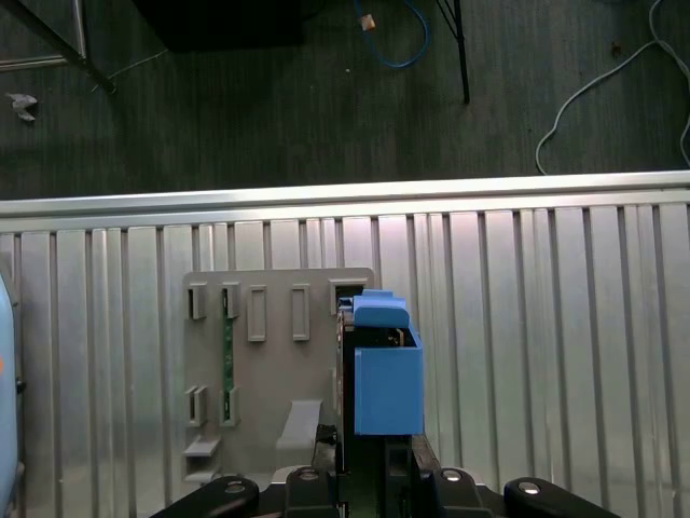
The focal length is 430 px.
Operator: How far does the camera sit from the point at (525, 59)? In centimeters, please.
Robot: From where the picture was taken, the point at (525, 59) is about 133cm away.
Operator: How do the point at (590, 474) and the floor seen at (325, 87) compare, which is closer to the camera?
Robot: Between the point at (590, 474) and the floor seen at (325, 87), the one that comes first in depth is the point at (590, 474).
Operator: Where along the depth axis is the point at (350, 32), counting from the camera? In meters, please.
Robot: The point at (350, 32) sits 1.32m from the camera.
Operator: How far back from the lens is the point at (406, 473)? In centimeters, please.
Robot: Seen from the camera, the point at (406, 473) lies at a depth of 12cm.
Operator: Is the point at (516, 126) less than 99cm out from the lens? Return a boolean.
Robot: False
